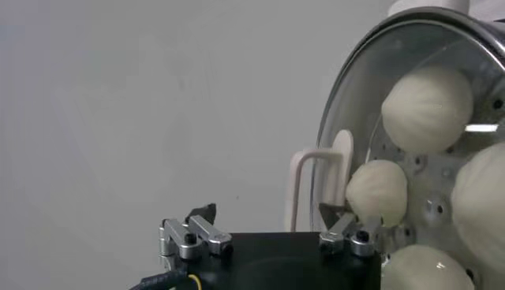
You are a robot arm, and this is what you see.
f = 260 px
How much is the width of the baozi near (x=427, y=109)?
0.064 m

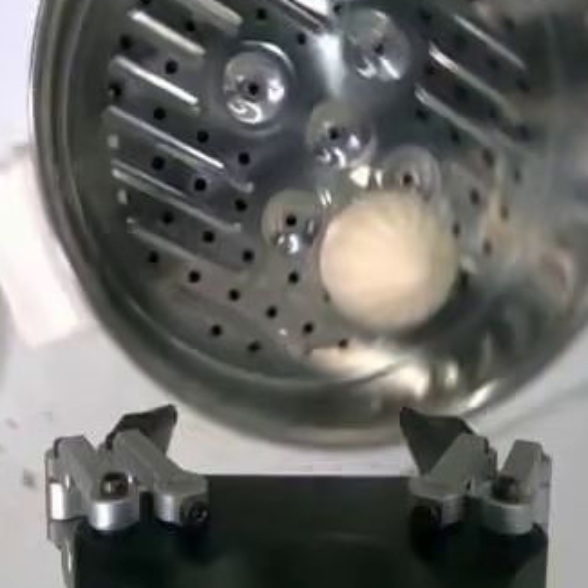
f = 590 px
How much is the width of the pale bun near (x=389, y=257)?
0.070 m

